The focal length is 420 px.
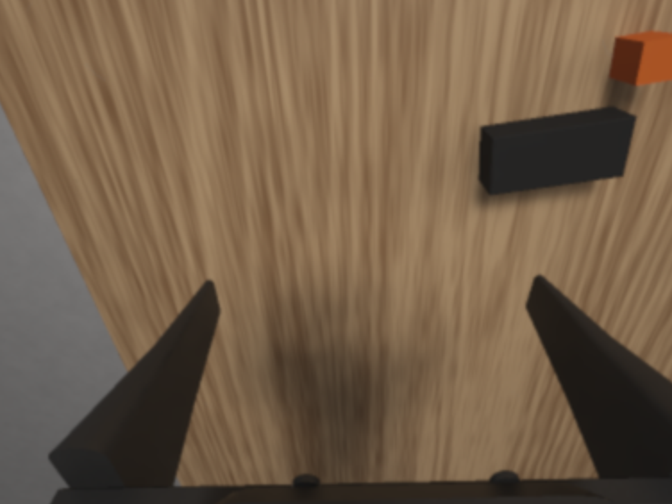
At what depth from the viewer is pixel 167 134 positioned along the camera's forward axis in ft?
0.818

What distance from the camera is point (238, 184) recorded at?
0.868ft

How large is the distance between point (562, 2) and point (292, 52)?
13.8cm

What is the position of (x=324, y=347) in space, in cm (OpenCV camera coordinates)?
(-0.8, 7.8, 33.4)

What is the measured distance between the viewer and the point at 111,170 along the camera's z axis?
10.27 inches

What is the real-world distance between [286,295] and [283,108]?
13.1 centimetres

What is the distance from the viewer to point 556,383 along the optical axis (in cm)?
35.4

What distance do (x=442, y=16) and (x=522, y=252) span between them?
0.158 meters

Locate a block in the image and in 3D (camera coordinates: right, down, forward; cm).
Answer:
(646, 58), at (14.9, -9.2, 20.2)

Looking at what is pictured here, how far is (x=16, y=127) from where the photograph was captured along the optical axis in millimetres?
249

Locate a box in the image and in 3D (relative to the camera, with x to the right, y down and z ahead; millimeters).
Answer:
(554,151), at (119, -54, 225)

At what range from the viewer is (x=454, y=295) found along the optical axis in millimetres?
307

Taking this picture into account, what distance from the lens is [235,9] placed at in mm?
217

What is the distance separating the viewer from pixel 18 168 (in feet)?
4.075

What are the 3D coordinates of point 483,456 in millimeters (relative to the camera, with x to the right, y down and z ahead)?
(150, 207, 410)
